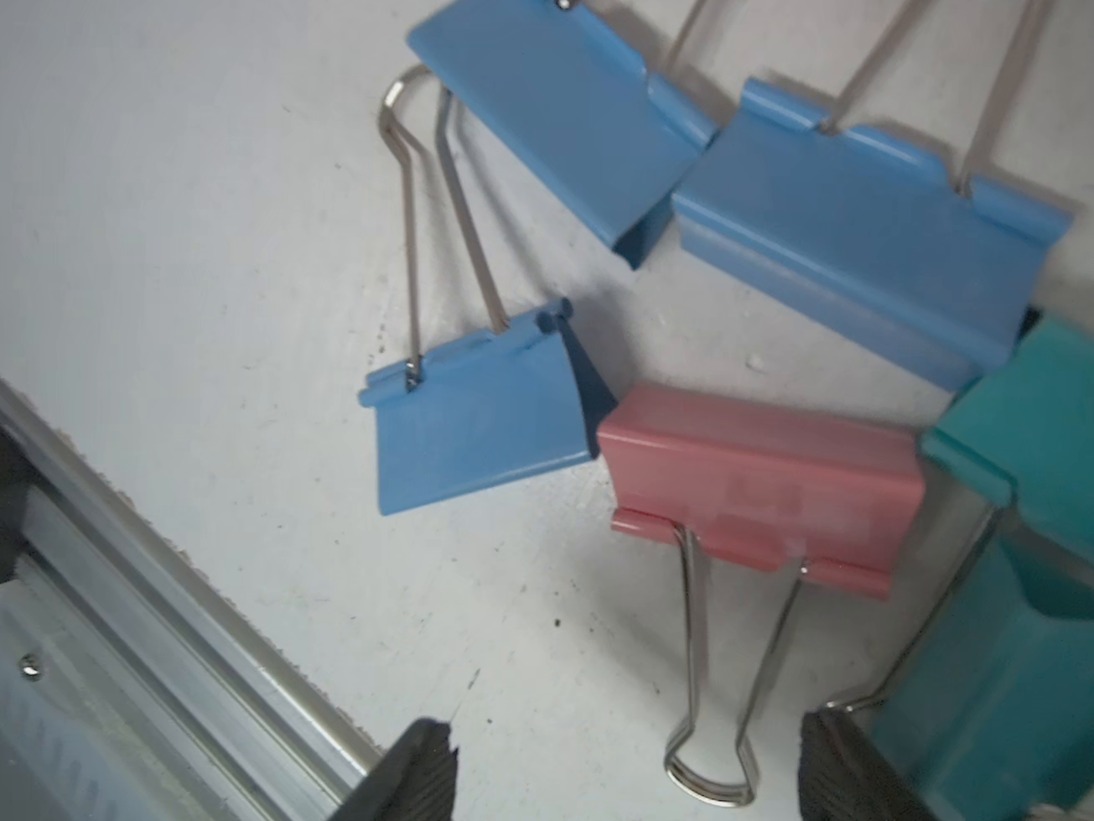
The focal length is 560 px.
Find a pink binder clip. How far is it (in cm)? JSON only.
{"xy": [769, 486], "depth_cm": 8.6}
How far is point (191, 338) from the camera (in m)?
0.15
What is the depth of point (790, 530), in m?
0.09
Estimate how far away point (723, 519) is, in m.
0.09
